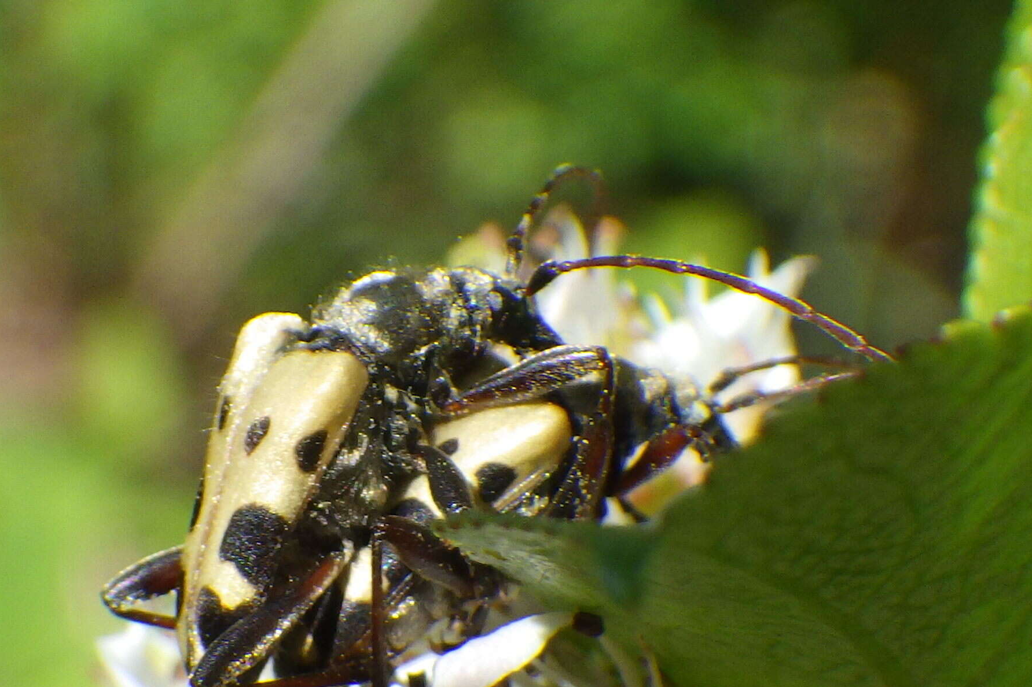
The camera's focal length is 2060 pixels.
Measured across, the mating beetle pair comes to 7 mm.
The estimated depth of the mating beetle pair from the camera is 43 mm.
